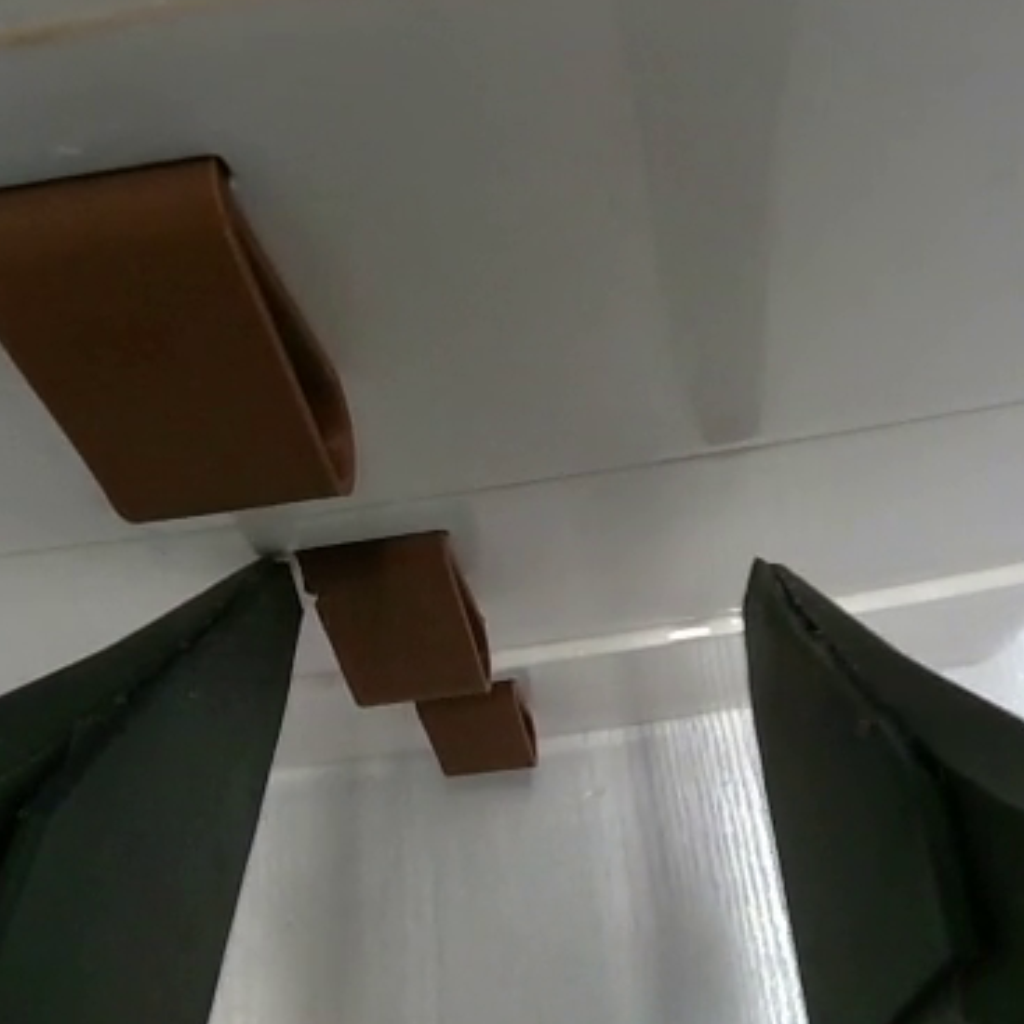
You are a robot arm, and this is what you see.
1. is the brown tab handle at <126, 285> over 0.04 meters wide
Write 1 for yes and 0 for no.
0
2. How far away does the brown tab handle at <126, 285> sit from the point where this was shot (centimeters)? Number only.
8.5
